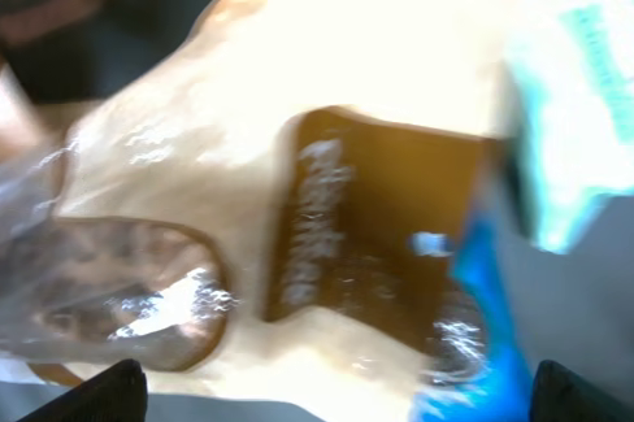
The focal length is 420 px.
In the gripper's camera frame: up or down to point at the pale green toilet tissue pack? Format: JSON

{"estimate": "up"}

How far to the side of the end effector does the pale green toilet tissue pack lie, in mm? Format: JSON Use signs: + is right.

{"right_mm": 105}

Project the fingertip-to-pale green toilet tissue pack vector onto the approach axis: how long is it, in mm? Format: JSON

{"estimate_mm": 81}

